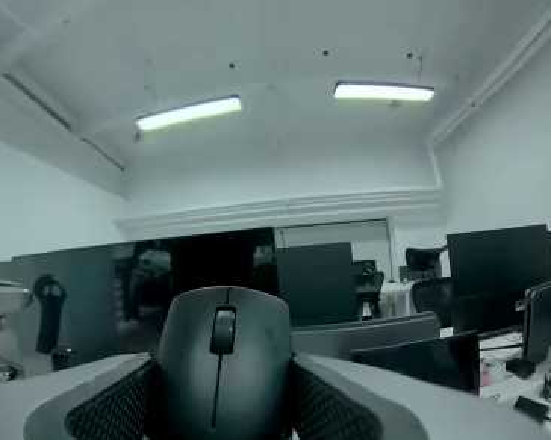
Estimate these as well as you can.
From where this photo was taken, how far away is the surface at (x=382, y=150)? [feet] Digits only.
12.1

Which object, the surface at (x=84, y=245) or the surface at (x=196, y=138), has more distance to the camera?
surface at (x=196, y=138)

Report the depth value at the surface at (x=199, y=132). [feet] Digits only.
11.4

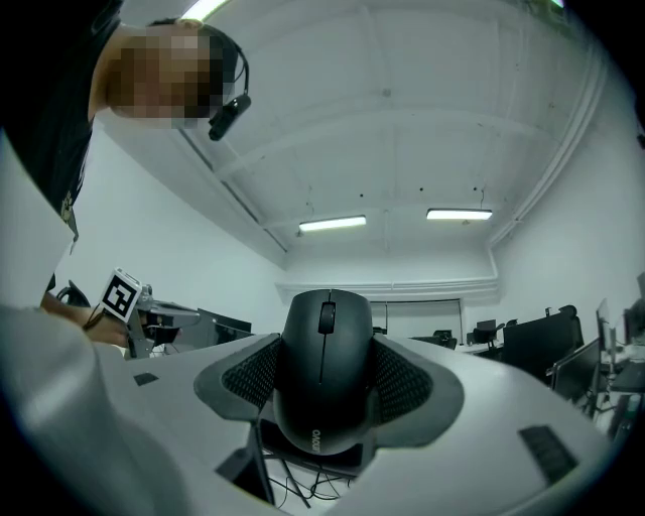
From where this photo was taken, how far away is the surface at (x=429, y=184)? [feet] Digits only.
7.3

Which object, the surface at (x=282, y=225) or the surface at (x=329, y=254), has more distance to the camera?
surface at (x=329, y=254)

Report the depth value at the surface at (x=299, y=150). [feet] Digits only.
6.8

